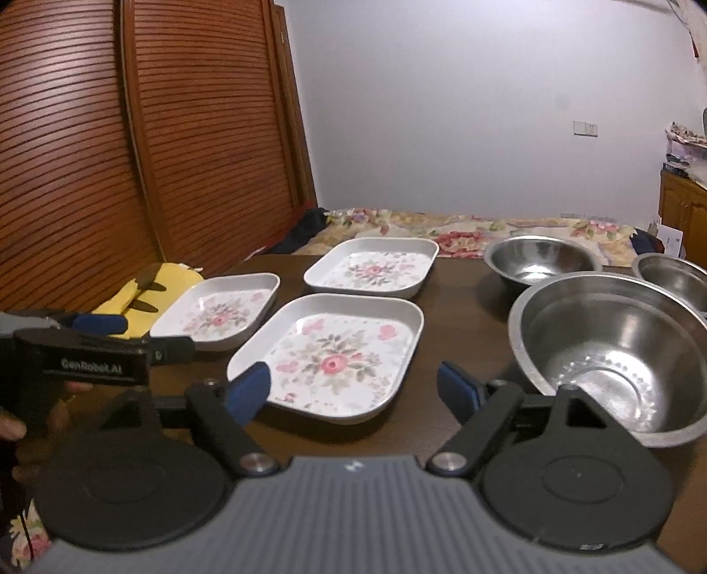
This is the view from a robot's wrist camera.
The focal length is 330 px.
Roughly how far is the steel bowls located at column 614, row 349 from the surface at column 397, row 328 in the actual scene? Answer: About 0.19 m apart.
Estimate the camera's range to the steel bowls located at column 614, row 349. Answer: About 0.19 m from the camera.
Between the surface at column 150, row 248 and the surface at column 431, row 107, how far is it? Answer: It's about 1.74 m.
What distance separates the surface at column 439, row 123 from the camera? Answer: That's 1.78 m.
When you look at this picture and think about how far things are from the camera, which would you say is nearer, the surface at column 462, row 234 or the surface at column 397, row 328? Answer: The surface at column 397, row 328 is closest.
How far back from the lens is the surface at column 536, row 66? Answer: Approximately 1.35 m.
